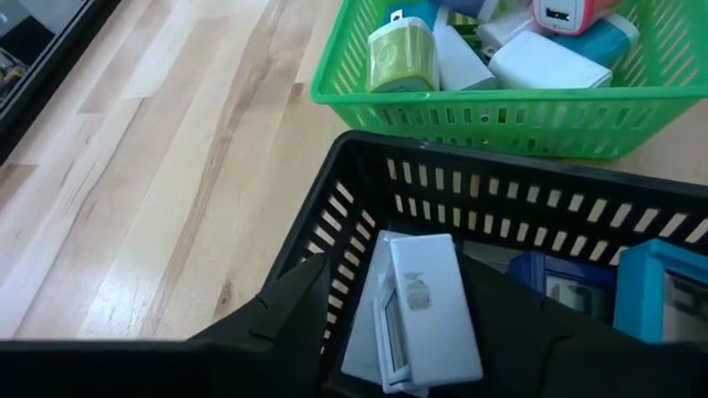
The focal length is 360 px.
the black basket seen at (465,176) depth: 13.4 centimetres.
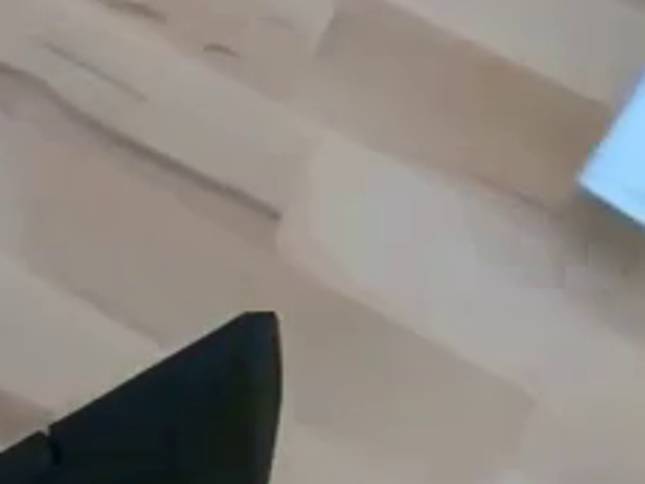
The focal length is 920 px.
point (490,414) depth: 27.5 centimetres.
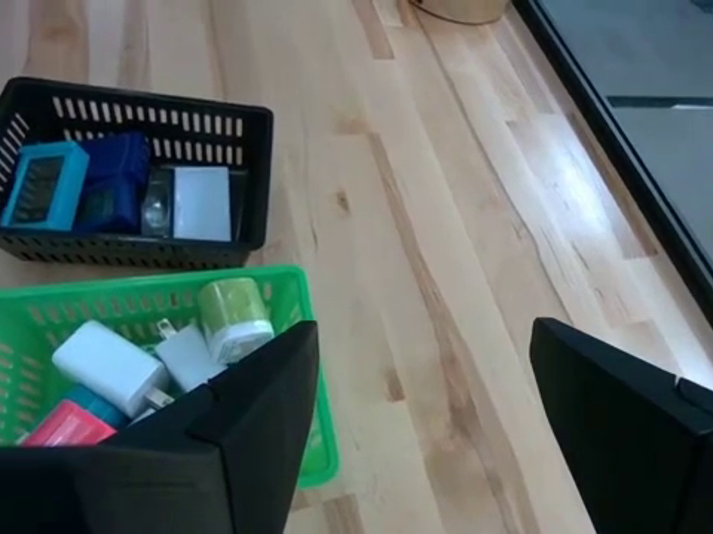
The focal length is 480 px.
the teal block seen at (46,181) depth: 29.3 centimetres.
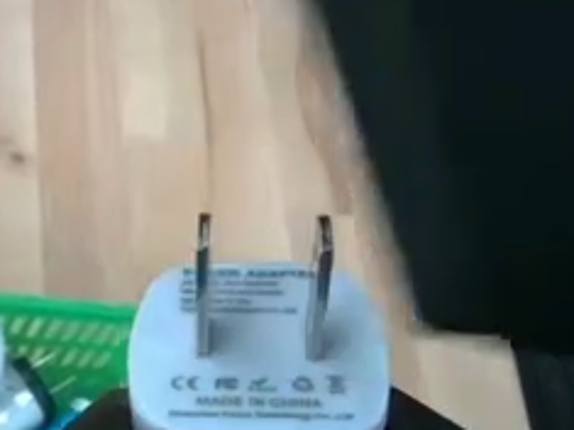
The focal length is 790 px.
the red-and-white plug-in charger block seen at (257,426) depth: 8.0 centimetres.
